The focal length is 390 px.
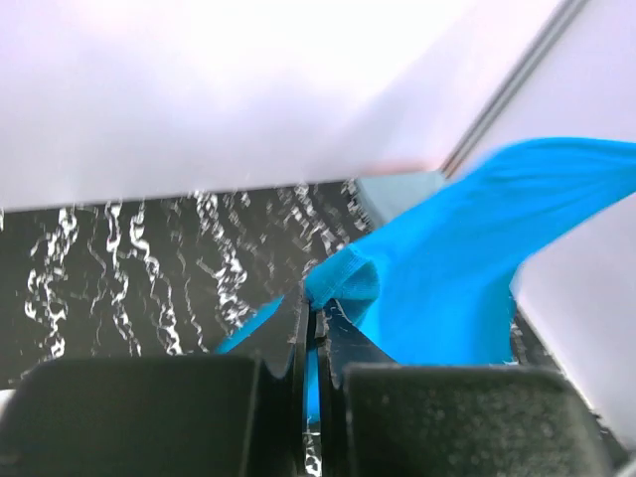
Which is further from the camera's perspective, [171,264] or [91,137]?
[171,264]

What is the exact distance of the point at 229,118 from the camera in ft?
2.152

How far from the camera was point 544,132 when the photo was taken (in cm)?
81.7

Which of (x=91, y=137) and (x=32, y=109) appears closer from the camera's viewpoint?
(x=32, y=109)

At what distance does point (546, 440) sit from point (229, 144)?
72.5cm

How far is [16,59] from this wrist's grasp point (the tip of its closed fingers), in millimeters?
533

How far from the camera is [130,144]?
24.44 inches

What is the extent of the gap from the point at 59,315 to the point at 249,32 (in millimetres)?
494

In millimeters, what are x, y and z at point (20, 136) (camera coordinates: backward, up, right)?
(-539, 149, -421)

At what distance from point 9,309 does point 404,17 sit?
0.747 m

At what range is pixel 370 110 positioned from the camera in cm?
77.4

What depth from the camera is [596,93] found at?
2.367 ft

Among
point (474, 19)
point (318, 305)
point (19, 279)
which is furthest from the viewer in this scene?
point (474, 19)

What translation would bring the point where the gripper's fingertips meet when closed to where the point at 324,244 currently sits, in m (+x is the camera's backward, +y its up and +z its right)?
(-0.644, 0.014, 0.012)

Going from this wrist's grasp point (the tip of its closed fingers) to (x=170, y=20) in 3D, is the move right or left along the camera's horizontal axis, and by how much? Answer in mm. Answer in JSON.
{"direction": "left", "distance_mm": 189}

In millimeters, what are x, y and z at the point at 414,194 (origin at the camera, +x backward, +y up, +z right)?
(-909, 112, 224)

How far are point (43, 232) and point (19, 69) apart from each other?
26.5 cm

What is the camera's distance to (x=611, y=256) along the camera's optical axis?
74.1 cm

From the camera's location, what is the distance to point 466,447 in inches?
1.15

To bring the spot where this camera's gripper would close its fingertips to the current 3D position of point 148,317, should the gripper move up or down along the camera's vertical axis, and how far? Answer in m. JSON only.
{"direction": "down", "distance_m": 0.098}

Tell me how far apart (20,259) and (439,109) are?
2.754ft

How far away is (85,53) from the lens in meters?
0.484

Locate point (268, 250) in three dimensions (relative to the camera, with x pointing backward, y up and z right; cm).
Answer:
(-74.3, -1.7, -9.7)

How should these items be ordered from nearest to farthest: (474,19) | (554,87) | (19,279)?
(19,279), (474,19), (554,87)

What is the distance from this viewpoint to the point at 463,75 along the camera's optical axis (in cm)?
79.3

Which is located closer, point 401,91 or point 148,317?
point 148,317

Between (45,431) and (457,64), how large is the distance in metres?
0.870
